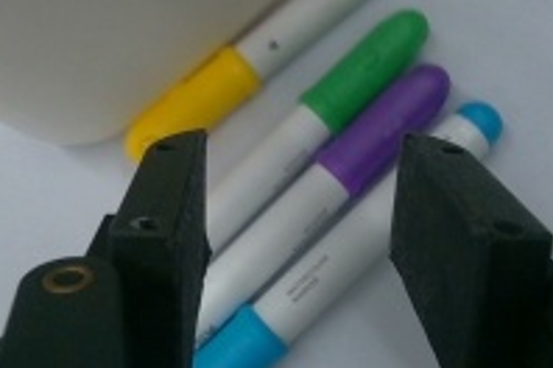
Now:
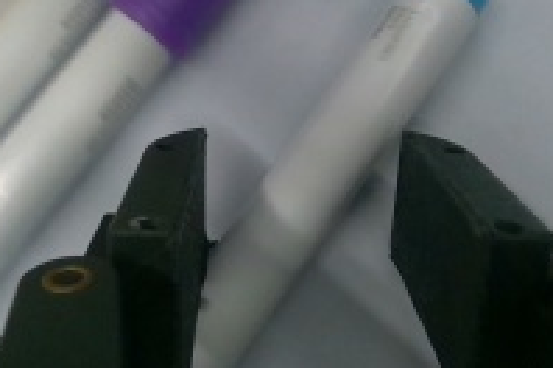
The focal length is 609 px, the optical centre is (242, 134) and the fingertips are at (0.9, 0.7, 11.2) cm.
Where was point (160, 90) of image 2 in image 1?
[343, 218]
